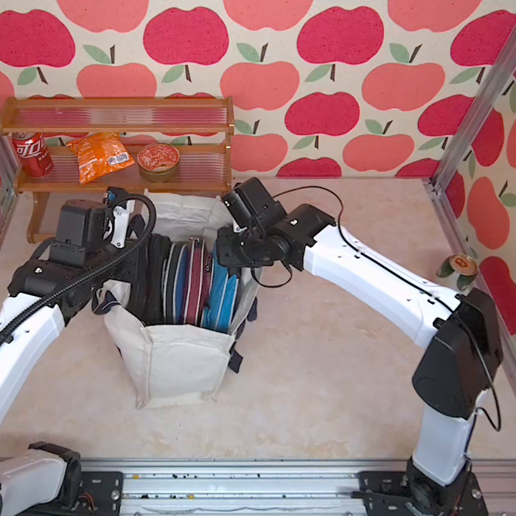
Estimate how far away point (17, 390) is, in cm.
47.9
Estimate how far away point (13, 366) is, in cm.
46.2
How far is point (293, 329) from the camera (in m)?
0.954
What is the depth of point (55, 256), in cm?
59.3
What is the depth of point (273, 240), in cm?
60.5
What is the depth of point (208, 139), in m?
1.182
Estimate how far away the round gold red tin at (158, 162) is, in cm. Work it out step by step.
Edge pixels: (135, 162), (180, 162)
Actual span ≈ 10.0 cm
Span in the image = 180 − 135 = 45 px
Focal length ≈ 450 px
Depth = focal length × actual span ÷ span in the image = 450 × 10.0 ÷ 45 = 100.0 cm
